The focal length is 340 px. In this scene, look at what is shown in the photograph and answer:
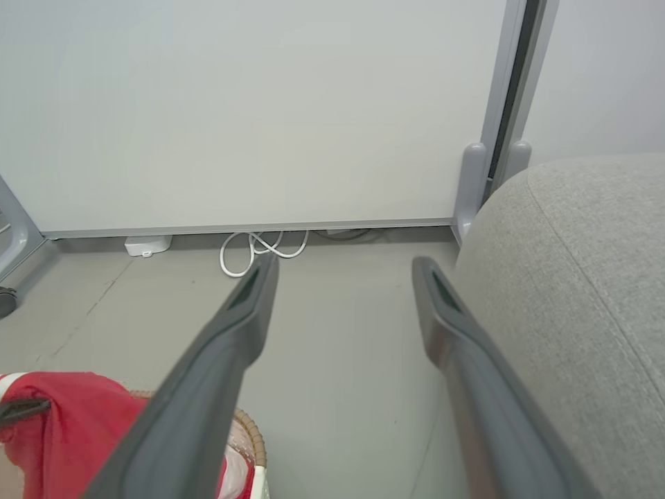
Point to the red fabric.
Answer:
(74,430)

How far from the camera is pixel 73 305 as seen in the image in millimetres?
698

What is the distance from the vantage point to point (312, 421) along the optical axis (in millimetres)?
483

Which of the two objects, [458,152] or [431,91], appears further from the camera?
[458,152]

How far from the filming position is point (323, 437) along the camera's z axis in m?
0.466

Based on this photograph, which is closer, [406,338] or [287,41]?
[287,41]

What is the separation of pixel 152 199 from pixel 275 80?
361 millimetres

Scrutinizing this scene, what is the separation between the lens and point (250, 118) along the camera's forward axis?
58.2 cm

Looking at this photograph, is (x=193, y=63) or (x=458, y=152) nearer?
(x=193, y=63)

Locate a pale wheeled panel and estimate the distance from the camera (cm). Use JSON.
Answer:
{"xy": [253, 104], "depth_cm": 56.8}

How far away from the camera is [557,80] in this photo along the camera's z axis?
0.513 metres

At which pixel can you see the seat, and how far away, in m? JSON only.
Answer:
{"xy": [635, 291], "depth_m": 0.183}

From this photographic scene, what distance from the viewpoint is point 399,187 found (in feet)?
2.147

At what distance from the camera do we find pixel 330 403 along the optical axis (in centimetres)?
50.1

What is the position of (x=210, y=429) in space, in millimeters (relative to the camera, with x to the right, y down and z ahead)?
(-24, 35, 65)

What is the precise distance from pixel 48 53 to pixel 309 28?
422mm

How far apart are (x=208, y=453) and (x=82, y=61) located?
2.270ft

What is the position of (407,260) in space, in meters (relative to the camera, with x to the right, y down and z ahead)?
(0.160, 0.023, 0.720)

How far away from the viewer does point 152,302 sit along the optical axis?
0.688 metres

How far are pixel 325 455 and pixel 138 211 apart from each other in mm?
602
